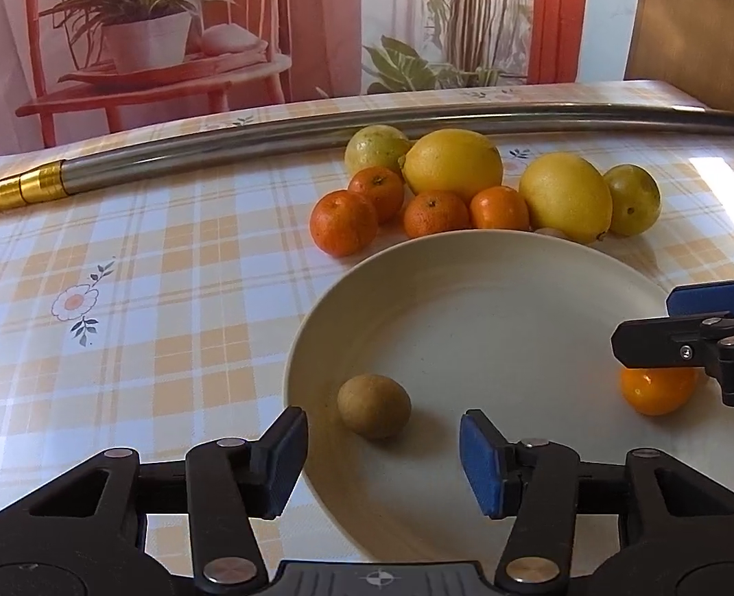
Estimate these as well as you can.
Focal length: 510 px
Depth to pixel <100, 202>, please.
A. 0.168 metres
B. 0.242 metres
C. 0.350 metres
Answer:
C.
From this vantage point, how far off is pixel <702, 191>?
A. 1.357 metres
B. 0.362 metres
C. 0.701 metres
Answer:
B.
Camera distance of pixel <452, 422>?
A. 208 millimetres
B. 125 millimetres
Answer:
A.
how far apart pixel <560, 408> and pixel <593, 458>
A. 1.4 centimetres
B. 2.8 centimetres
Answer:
B.
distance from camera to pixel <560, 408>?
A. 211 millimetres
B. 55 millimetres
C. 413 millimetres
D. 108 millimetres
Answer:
A.
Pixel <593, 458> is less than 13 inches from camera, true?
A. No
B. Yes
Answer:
B.
